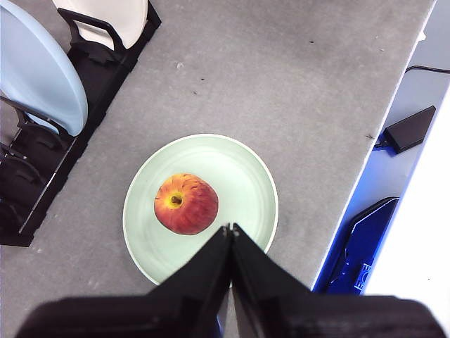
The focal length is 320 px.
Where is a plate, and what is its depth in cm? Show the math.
Position in the image: (238, 175)
Endpoints: (123, 225), (273, 180)
Apparent span = √((273 - 123)² + (225 - 180)²) = 157 px
Real span ≈ 20.8 cm
Distance = focal length × real span / apparent span = 320 × 20.8 / 157 = 42.4 cm
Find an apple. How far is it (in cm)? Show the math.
Position in the image: (186, 201)
Endpoints: (160, 187), (212, 222)
Apparent span = √((212 - 160)² + (222 - 187)²) = 63 px
Real span ≈ 7.5 cm
Distance = focal length × real span / apparent span = 320 × 7.5 / 63 = 38.1 cm
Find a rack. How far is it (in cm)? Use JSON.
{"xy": [38, 161], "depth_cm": 48.1}
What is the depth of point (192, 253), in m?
0.404
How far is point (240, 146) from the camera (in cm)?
41.7
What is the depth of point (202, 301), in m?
0.074
